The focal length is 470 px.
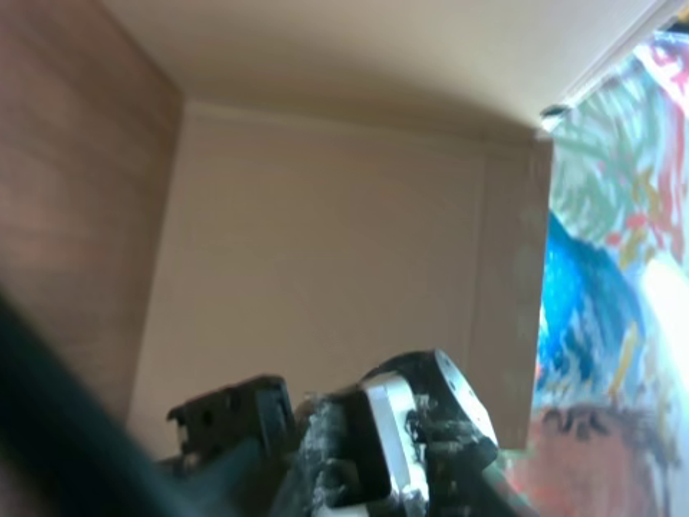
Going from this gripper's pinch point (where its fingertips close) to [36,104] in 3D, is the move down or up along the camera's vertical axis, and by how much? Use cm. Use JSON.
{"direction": "up", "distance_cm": 22.6}

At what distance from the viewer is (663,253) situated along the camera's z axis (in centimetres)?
211.9

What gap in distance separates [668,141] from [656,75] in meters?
0.36

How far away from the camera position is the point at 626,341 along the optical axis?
2075mm

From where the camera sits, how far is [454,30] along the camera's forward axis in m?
0.63

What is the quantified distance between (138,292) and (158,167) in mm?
241

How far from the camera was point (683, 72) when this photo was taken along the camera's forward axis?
232.5 centimetres

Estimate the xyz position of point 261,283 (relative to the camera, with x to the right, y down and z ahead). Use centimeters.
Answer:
(-16.1, 5.0, 93.6)

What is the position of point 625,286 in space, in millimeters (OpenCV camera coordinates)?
(1339, 134, 2115)

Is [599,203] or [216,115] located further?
[599,203]

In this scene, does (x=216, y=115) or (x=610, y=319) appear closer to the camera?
(x=216, y=115)

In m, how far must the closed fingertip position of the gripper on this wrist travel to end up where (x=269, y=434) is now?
0.11

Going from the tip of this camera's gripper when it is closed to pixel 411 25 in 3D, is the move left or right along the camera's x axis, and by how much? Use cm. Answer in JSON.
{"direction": "right", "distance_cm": 8.6}

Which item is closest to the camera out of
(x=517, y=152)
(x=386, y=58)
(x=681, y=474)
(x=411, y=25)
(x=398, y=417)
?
(x=398, y=417)

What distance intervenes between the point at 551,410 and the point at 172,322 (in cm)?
180.3

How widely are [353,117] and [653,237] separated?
6.276 ft

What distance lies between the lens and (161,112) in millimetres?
896

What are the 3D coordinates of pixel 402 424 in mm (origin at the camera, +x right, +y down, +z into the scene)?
(21, 60, 168)

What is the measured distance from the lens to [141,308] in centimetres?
92.5

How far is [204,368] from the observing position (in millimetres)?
927

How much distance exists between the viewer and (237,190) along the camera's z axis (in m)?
0.96

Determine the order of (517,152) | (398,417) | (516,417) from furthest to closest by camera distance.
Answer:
(517,152) > (516,417) > (398,417)

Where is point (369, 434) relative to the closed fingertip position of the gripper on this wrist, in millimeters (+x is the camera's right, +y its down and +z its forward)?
(3, 30, 72)

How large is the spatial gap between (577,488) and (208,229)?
2.02 meters

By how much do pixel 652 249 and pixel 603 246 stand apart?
0.23 meters

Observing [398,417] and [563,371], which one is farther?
[563,371]

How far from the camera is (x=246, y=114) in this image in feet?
3.19
